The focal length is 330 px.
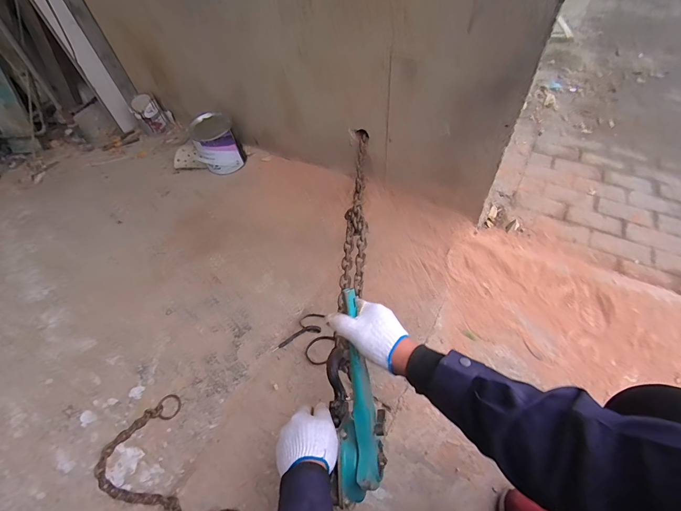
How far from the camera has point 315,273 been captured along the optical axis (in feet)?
3.061

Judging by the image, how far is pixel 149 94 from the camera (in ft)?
4.352

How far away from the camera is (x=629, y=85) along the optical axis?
5.859 feet

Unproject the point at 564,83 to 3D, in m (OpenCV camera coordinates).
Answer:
(1.273, -0.979, 1.872)

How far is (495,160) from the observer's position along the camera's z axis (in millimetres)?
813

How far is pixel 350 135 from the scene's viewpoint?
38.79 inches

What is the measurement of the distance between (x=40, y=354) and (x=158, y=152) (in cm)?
80.3

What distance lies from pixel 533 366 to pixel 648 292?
1.639ft

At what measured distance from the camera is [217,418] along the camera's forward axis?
721 mm

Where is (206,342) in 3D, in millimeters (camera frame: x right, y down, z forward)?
(-331, 215, 818)

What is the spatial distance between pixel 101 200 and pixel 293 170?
0.672 m

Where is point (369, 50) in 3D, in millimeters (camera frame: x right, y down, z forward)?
(68, -482, 773)

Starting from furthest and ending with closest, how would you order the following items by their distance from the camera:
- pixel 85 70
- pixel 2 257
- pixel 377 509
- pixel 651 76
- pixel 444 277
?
pixel 651 76, pixel 85 70, pixel 2 257, pixel 444 277, pixel 377 509

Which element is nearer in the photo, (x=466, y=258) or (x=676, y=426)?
(x=676, y=426)

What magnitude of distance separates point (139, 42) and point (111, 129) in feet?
1.414

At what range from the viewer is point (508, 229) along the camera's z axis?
4.125 feet

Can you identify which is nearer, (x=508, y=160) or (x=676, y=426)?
(x=676, y=426)

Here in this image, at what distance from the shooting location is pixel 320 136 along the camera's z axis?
104.3 cm

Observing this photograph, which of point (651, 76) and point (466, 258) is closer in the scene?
point (466, 258)

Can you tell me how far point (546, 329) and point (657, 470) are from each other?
2.183 ft

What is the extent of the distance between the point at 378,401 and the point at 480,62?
746 millimetres

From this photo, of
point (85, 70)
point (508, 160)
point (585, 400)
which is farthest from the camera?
point (508, 160)

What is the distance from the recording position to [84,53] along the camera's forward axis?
1168 millimetres
